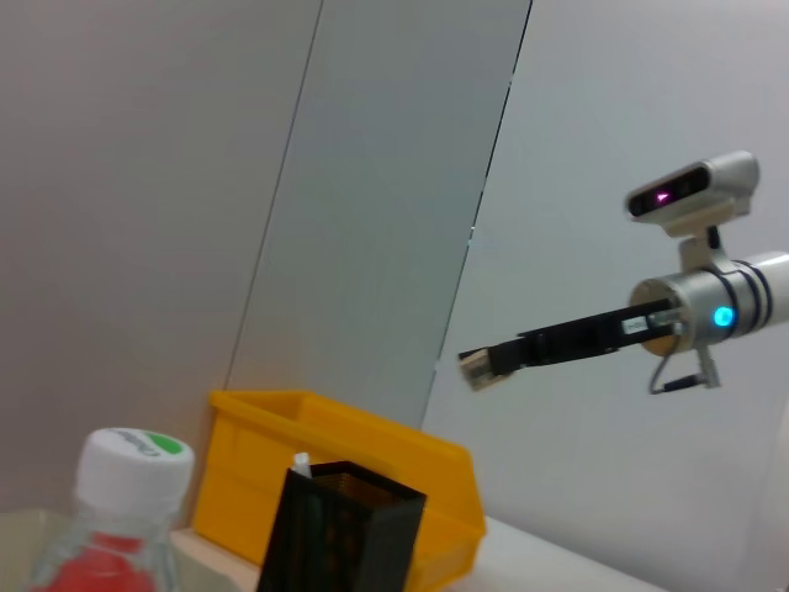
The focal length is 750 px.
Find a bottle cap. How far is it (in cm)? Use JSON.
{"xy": [136, 471], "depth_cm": 21.3}
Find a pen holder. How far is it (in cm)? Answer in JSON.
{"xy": [347, 524], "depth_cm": 46.3}
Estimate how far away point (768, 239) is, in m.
0.84
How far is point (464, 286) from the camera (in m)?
0.99
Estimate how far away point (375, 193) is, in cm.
77.5
